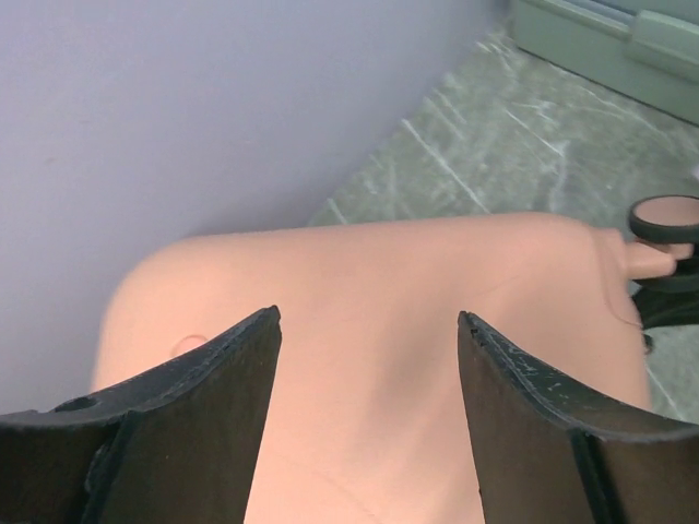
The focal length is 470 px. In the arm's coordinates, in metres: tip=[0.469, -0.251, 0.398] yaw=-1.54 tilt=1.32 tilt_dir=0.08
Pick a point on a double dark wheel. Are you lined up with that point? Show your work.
Double dark wheel: at (672, 218)
Spot straight below the gripper: (423, 396)
Offset right in the picture: about 0.164 m
Offset up in the picture: about 0.110 m
Picture right, in the arm's axes = (cos(yaw), sin(yaw)) = (cos(-1.54), sin(-1.54)) = (0.031, -1.000)
Picture up, in the arm's axes = (-sin(yaw), cos(yaw)) = (1.000, 0.031)
Move = offset right * picture right + offset up * picture up = 0.164 * (0.031, -1.000) + 0.110 * (1.000, 0.031) = (0.115, -0.161) m
New position = tip + move = (0.469, -0.251) + (0.115, -0.161) = (0.584, -0.412) m
Distance to move = sqrt(0.115^2 + (-0.161)^2) = 0.198 m
Lined up (within 0.02 m)? 0.198 >= 0.02, so no
